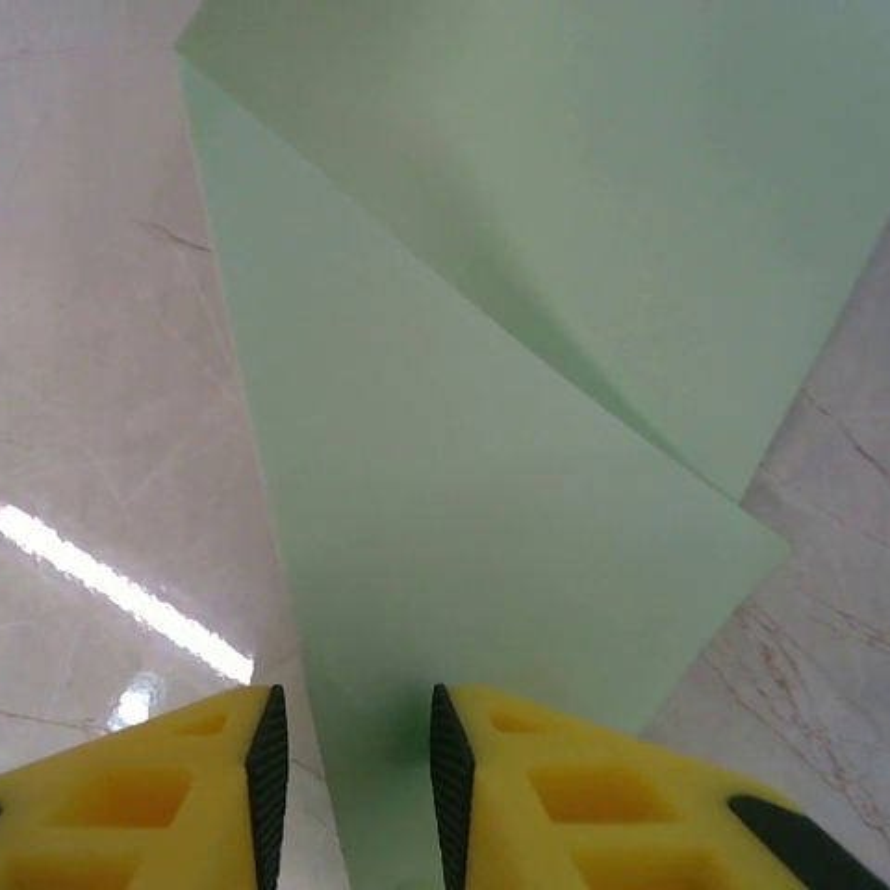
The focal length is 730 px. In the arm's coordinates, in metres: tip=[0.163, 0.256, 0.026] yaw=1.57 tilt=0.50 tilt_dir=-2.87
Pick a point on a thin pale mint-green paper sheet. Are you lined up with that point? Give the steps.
Thin pale mint-green paper sheet: at (481, 529)
Spot straight below the gripper: (376, 679)
Offset right in the picture ≈ 0.016 m
Offset up in the picture ≈ 0.023 m
Picture right, in the arm's axes = (cos(yaw), sin(yaw)) = (cos(1.57), sin(1.57)) = (0.001, 1.000)
Picture up, in the arm's axes = (-sin(yaw), cos(yaw)) = (-1.000, 0.001)
Move = offset right × picture right + offset up × picture up = 0.016 × (0.001, 1.000) + 0.023 × (-1.000, 0.001) = (-0.023, 0.016) m
Goal = tip + move = (0.163, 0.256) + (-0.023, 0.016) = (0.140, 0.272) m
Length of the move = √((-0.023)² + 0.016²) = 0.028 m
Lined up (within 0.02 m)? 0.028 ≥ 0.02, so no
